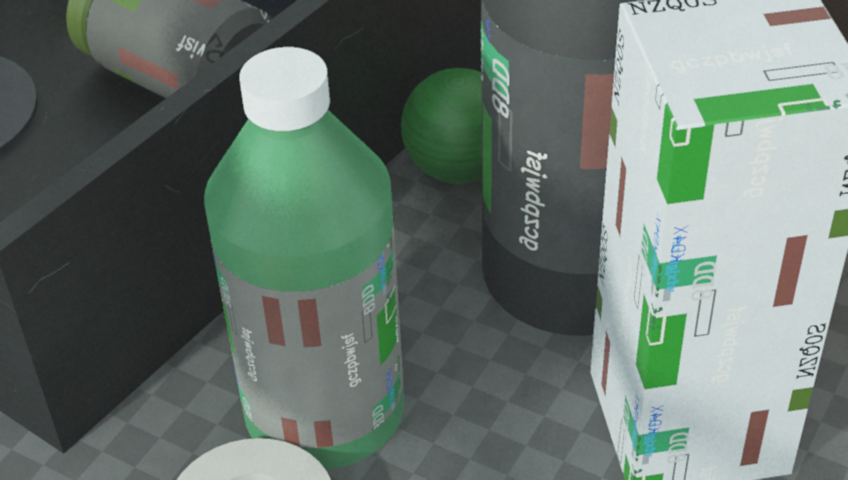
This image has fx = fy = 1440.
**As seen in the photo, which lies farther from the camera: the point at (261, 297) or the point at (265, 0)?**
point at (265, 0)

**What's the distance to the ball at (446, 125) from the camera position in meters? Just the number.**
0.683

**Which is the more faraway one, the point at (832, 332) or the point at (356, 266)?**
point at (832, 332)

**What is the true 3D distance from the bottle at (307, 267) to the ball at (446, 125) in meters? Just the number.**
0.187

**The bottle at (307, 267) closer than 1 m to the lens?**
Yes

**How far does the point at (28, 319) lie from the point of view of this shot in meters? Just the number.**
0.554

